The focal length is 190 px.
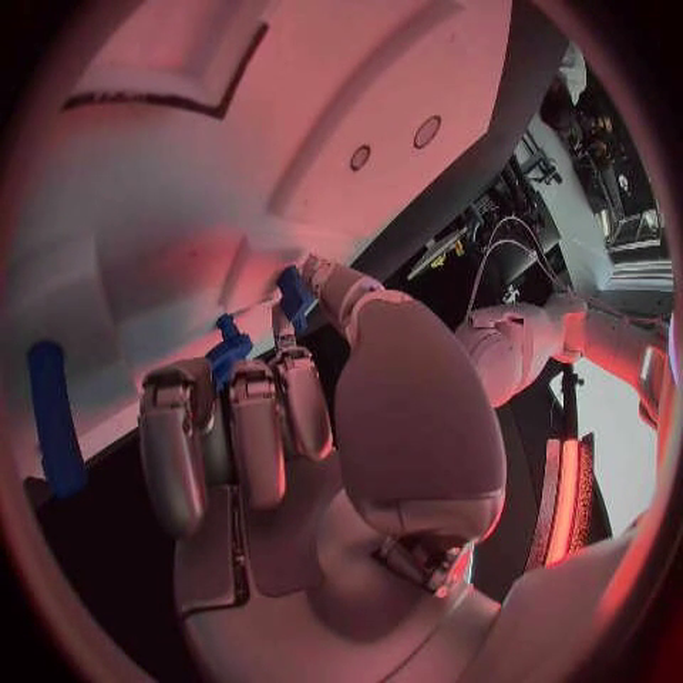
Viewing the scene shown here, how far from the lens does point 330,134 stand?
61 millimetres

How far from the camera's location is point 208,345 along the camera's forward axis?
0.484ft

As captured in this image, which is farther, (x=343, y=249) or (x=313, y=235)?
(x=343, y=249)

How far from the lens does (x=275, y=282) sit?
13.6cm

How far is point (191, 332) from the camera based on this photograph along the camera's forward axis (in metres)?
0.113

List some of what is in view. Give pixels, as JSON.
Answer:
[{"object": "blue peg", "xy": [54, 417]}]

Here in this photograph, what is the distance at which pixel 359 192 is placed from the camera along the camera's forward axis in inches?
4.24

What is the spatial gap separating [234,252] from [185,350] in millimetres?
87

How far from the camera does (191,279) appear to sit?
80 mm

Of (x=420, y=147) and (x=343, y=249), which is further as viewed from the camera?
(x=343, y=249)

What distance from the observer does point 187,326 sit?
0.343 ft

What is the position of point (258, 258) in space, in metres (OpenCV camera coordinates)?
(-0.044, -0.038, 0.099)

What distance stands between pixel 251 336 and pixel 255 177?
0.167 m

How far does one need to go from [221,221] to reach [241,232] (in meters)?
0.013

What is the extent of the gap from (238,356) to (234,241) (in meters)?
0.117

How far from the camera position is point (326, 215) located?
10.9cm

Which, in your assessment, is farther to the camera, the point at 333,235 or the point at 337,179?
the point at 333,235

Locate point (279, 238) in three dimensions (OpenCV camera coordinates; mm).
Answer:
(-32, -47, 100)
